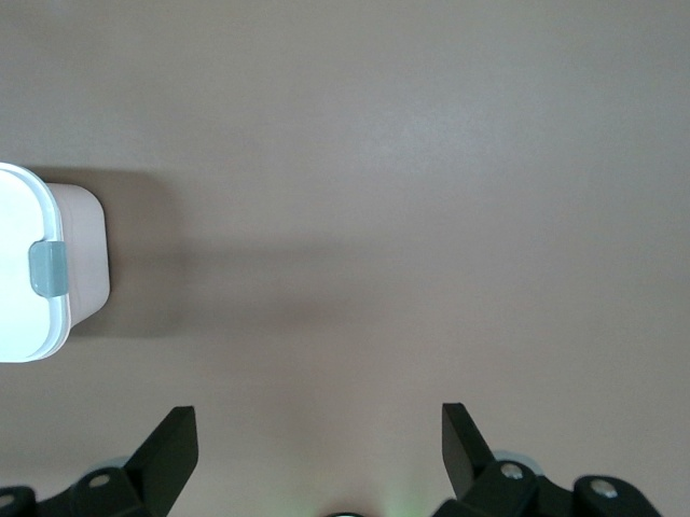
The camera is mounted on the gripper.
Of the two, point <348, 246> and point <24, 280>, the farther is point <348, 246>.
The 3D distance between point <414, 358> and point <348, 246> comes to 203 millimetres.
Seen from the camera, point <432, 388> lies at a depth of 656 millimetres.
A string stretched from point <24, 280> to point <532, 171> would measure 666 millimetres.
Point <414, 358> has a depth from the camera of 649 millimetres.
From point <615, 425> to point <432, 388> it is 296 millimetres.
